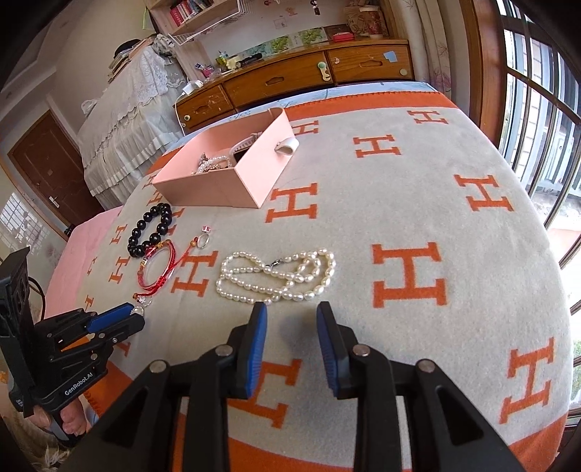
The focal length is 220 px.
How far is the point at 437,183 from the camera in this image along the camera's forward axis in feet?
0.50

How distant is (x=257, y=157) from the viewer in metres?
0.19

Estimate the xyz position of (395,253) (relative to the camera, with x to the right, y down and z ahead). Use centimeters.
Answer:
(6.8, 0.2, 13.5)

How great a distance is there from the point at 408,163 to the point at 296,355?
7.32 inches

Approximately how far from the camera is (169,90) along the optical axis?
0.93 m

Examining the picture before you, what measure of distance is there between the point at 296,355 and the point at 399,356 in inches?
2.33

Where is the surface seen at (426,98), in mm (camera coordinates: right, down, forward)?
(216, -244, 244)

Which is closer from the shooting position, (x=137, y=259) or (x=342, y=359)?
(x=342, y=359)

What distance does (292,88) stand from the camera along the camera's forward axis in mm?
782

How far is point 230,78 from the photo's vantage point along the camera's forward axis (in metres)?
0.77

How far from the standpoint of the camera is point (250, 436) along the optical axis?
9.7 centimetres

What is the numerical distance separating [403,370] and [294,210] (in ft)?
0.49

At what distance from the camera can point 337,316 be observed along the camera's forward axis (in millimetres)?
126

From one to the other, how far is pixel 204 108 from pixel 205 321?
115.5cm

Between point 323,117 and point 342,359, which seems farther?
point 323,117

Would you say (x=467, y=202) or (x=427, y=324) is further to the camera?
(x=467, y=202)

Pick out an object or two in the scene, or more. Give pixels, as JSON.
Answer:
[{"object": "pearl necklace", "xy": [276, 278]}]

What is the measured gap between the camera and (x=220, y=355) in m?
0.07
